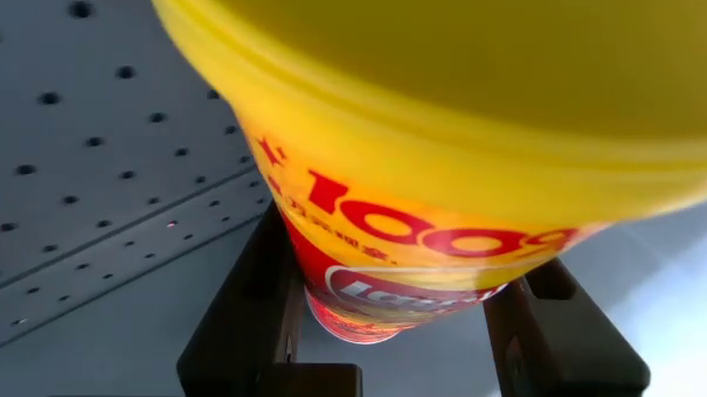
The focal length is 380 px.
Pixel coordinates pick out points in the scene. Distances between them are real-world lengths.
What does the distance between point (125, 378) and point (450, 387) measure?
185 millimetres

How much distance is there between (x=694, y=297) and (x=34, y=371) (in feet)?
1.300

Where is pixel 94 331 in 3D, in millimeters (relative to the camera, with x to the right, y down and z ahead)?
(-155, 79, 224)

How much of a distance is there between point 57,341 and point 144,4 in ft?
0.678

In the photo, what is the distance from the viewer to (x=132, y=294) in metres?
0.235

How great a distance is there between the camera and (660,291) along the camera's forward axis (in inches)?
9.30

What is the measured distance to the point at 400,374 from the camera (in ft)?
0.695

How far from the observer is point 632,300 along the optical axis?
0.233 m

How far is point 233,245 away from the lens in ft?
0.832

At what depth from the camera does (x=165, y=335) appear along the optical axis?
228 mm

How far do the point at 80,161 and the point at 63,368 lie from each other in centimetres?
14.1

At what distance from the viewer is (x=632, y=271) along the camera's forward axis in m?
0.242

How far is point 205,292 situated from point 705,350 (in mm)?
304

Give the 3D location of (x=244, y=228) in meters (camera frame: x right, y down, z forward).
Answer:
(-0.074, 0.021, 0.260)

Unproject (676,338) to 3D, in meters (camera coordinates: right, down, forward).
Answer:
(0.193, 0.084, 0.223)

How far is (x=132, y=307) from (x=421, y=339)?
0.176 meters

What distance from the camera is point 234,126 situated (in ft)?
0.591

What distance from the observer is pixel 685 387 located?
212 mm
